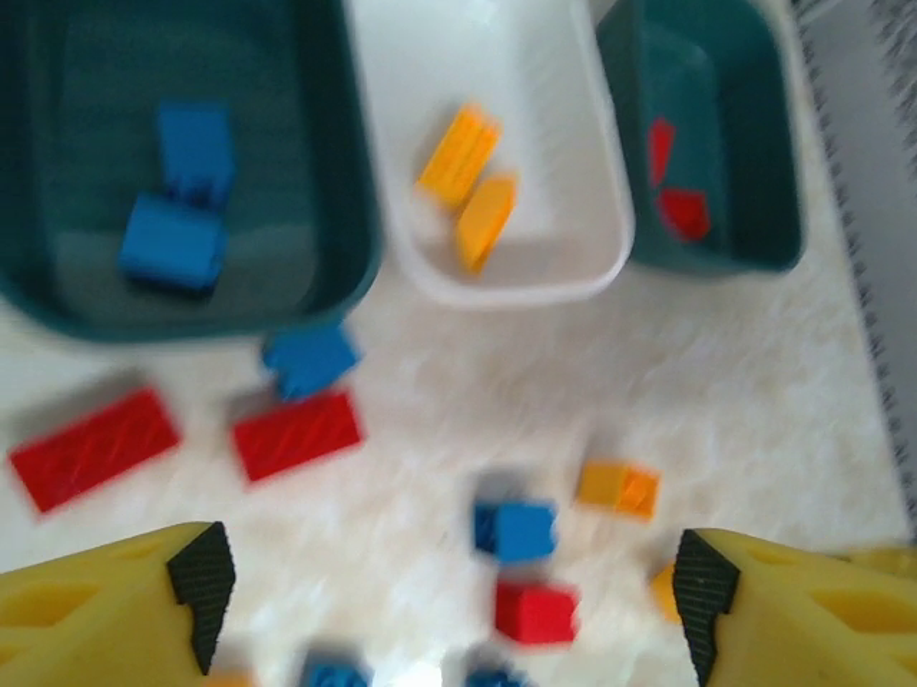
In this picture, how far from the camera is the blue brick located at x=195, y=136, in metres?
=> Close to 0.276 m.
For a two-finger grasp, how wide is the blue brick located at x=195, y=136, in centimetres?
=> Approximately 3.2 cm.
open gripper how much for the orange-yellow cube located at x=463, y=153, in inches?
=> About 1.3 in across.
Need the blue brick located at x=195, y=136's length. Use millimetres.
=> Around 50 mm long.
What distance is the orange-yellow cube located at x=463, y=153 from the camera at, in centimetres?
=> Its depth is about 35.9 cm.
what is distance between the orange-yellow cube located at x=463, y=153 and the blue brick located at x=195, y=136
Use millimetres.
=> It comes to 159 mm.
